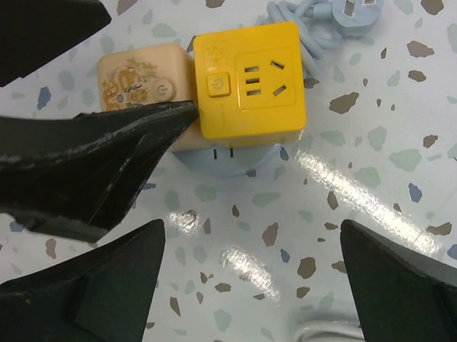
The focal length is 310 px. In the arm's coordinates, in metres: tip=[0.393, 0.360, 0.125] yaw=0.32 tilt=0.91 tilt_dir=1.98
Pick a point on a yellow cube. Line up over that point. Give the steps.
Yellow cube: at (249, 73)
Going straight down, the gripper lands at: (268, 215)
Gap right in the picture: about -0.002 m
Gap up in the picture: about 0.082 m
Picture right, in the arm's axes = (cos(yaw), sin(yaw)) = (cos(0.32), sin(0.32)) = (0.949, 0.315)
Picture up, in the arm's axes = (-sin(yaw), cos(yaw)) = (-0.315, 0.949)
Move = gap right * picture right + gap up * picture up = -0.002 * (0.949, 0.315) + 0.082 * (-0.315, 0.949) = (-0.028, 0.077) m
New position = tip + move = (0.393, 0.360) + (-0.028, 0.077) = (0.365, 0.437) m
Length of the move = sqrt((-0.028)^2 + 0.077^2) = 0.082 m
Lined up before moving (within 0.02 m)? 0.082 >= 0.02, so no
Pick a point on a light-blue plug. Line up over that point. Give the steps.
Light-blue plug: at (354, 15)
Going straight down, the gripper lands at: (268, 215)
Gap right in the picture: about 0.071 m
Gap up in the picture: about 0.159 m
Picture right, in the arm's axes = (cos(yaw), sin(yaw)) = (cos(0.32), sin(0.32)) = (0.949, 0.315)
Picture up, in the arm's axes = (-sin(yaw), cos(yaw)) = (-0.315, 0.949)
Move = gap right * picture right + gap up * picture up = 0.071 * (0.949, 0.315) + 0.159 * (-0.315, 0.949) = (0.017, 0.173) m
New position = tip + move = (0.393, 0.360) + (0.017, 0.173) = (0.410, 0.533) m
Length of the move = sqrt(0.017^2 + 0.173^2) = 0.174 m
Lined up before moving (within 0.02 m)? 0.174 >= 0.02, so no
